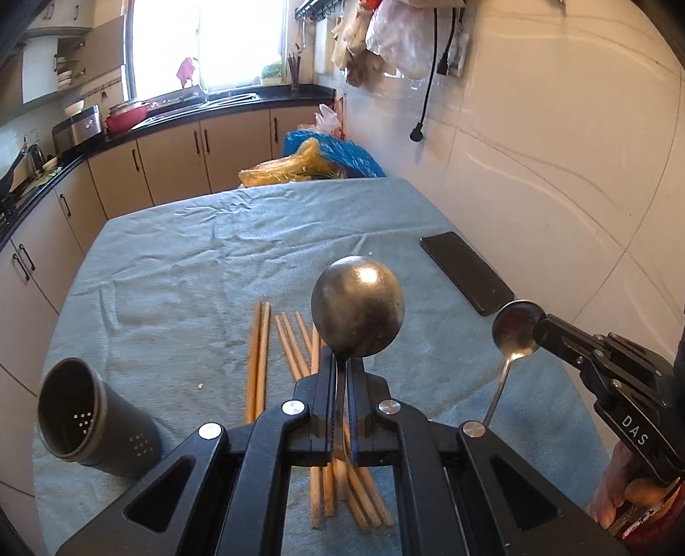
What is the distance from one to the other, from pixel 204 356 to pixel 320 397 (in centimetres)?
21.8

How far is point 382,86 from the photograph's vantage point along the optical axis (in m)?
0.757

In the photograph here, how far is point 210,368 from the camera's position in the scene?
0.240 meters

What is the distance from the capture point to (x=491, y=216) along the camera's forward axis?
0.489m

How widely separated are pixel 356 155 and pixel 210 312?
761 mm

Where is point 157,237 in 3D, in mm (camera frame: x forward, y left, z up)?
(386, 321, 72)

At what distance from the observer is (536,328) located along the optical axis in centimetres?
13.7

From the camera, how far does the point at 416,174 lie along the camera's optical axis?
718 mm

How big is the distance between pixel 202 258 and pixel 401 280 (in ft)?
0.932

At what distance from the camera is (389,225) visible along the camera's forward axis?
44.7 cm

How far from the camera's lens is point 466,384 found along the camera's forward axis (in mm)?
249

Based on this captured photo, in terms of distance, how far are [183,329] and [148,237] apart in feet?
0.784

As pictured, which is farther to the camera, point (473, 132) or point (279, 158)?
point (279, 158)

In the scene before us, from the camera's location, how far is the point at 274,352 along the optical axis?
0.264 meters

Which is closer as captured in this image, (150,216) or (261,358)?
(261,358)

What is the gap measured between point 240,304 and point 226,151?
4.129 feet

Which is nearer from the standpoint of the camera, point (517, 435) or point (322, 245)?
point (517, 435)

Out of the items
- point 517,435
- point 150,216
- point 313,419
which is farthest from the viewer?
point 150,216

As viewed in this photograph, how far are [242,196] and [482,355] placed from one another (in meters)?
0.487

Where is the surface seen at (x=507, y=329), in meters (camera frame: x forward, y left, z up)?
(0.149, -0.107, -0.033)

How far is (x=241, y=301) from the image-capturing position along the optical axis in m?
0.306

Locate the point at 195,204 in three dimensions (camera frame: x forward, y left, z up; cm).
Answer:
(46.1, 28.9, 14.5)

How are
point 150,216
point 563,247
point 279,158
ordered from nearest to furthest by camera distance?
point 563,247
point 150,216
point 279,158
